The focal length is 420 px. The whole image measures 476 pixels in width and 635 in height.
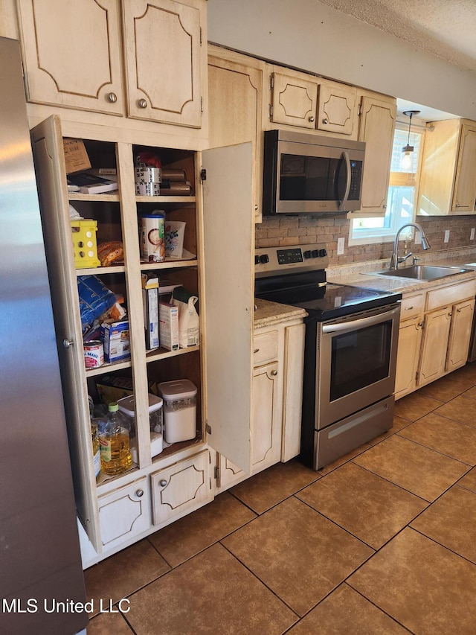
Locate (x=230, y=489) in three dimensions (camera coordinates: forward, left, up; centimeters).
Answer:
(224, 4, -91)

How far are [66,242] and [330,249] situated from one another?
2266 millimetres

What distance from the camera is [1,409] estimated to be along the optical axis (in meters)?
1.18

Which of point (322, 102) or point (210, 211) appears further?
point (322, 102)

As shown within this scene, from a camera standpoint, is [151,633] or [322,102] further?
[322,102]

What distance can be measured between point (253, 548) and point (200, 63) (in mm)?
1982

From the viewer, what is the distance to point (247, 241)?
151 cm

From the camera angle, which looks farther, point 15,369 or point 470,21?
point 470,21

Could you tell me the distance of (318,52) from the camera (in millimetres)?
2363

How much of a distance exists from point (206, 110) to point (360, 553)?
1.93 metres

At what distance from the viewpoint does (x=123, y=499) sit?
1700 millimetres

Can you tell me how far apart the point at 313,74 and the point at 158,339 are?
176cm

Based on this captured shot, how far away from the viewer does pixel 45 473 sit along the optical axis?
130cm

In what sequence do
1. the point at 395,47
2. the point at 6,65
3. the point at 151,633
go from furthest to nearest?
the point at 395,47, the point at 151,633, the point at 6,65

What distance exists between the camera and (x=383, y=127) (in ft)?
9.11

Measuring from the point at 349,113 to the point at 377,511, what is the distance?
7.32 ft

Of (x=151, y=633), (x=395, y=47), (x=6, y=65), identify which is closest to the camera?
(x=6, y=65)

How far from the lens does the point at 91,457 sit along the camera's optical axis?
136cm

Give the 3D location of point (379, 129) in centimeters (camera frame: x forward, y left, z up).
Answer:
(275, -92, 122)

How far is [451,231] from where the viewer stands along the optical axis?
14.6 ft

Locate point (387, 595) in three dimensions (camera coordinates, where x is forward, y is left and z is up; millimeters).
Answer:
(1621, -573, -1065)

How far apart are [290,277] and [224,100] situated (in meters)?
1.06

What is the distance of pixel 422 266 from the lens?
371 cm
